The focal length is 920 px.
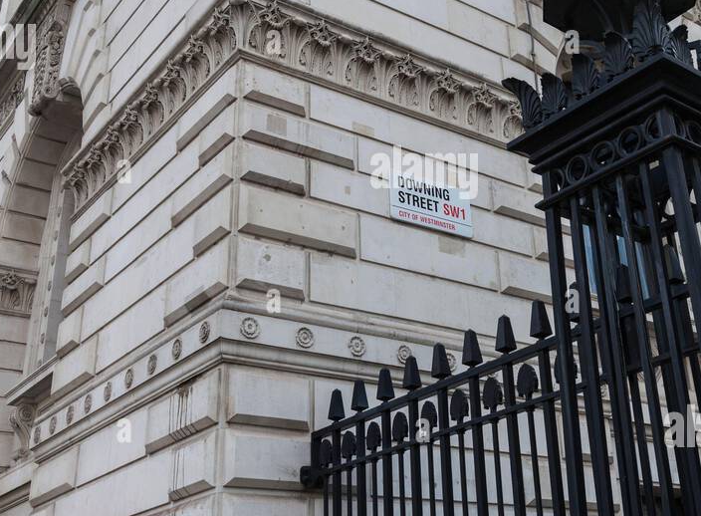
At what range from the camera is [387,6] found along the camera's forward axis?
32.6 feet

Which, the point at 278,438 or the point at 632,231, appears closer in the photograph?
the point at 632,231

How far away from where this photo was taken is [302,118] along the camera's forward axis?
8774mm

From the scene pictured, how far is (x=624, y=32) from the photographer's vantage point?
417cm

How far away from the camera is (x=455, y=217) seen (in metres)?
9.29

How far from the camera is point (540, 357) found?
14.7 ft

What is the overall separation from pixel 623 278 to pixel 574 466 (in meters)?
0.85

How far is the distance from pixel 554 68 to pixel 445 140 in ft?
8.07

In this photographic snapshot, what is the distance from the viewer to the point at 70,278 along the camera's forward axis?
1140 cm

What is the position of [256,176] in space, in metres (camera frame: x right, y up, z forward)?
(-0.82, 0.72, 8.22)

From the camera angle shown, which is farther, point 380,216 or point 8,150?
point 8,150

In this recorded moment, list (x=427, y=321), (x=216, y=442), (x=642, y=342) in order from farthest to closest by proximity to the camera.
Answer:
(x=427, y=321), (x=216, y=442), (x=642, y=342)

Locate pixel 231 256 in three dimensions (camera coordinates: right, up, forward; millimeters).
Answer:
(-999, 16, 7936)

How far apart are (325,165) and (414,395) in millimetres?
3644

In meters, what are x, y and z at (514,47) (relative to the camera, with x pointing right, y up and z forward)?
(1.98, 2.54, 10.93)

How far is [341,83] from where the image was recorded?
363 inches

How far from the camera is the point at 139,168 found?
10.3 meters

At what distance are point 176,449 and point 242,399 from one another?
84 centimetres

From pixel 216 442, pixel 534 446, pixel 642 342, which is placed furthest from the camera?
pixel 216 442

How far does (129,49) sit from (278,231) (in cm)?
462

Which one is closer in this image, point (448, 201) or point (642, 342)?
point (642, 342)

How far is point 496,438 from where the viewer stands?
4791mm

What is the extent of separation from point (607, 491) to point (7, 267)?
13108 mm
